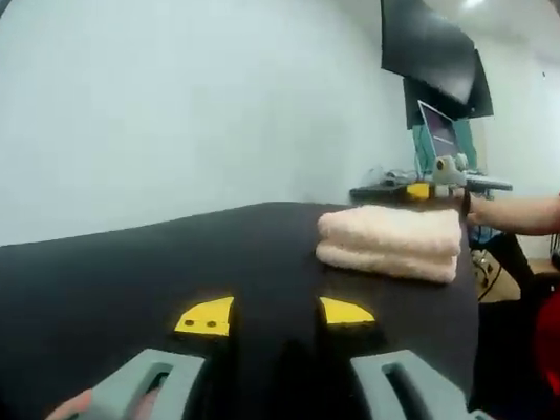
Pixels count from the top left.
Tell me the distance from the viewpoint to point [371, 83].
around 143.7 cm
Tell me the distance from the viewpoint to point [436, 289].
around 16.8 cm
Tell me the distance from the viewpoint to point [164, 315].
around 16.1 cm
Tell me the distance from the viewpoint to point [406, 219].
around 23.4 cm
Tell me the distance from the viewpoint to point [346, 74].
around 119.0 cm
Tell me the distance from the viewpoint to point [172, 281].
around 22.8 cm
